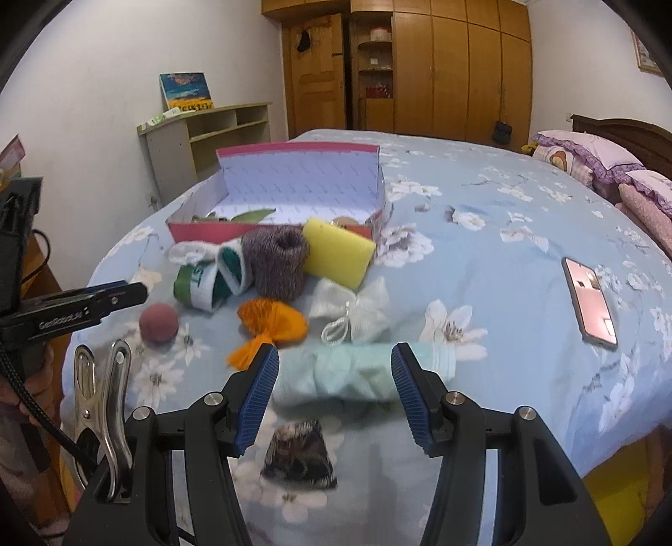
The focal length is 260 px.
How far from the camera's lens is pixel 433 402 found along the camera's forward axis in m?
0.072

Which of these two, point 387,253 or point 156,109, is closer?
point 387,253

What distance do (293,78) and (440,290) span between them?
365.0cm

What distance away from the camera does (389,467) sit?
12.9 centimetres

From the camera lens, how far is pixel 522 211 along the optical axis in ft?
1.348

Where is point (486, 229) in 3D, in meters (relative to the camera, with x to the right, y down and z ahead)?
(0.214, -0.076, 0.322)

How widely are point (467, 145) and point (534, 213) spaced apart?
97.0cm

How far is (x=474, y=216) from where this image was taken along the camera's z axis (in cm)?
35.4

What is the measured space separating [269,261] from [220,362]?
9.8cm

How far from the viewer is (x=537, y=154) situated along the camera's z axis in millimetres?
1047

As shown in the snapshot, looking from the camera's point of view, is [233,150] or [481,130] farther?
[481,130]

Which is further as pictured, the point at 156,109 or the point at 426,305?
the point at 156,109

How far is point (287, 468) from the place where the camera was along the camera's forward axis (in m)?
0.121

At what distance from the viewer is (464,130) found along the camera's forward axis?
7.283 ft

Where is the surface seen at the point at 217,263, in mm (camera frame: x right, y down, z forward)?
(-118, -18, 235)

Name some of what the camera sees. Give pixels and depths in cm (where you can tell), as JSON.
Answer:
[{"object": "pale mint sock", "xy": [361, 374], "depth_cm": 15.1}, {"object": "dark patterned triangular pouch", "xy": [299, 456], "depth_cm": 12.2}, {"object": "yellow sponge", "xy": [338, 252], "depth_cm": 23.1}, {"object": "white pouch", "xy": [357, 309], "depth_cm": 20.5}, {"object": "pink phone", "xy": [590, 303]}]

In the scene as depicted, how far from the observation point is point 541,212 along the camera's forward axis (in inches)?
16.48

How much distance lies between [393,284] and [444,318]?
64 mm
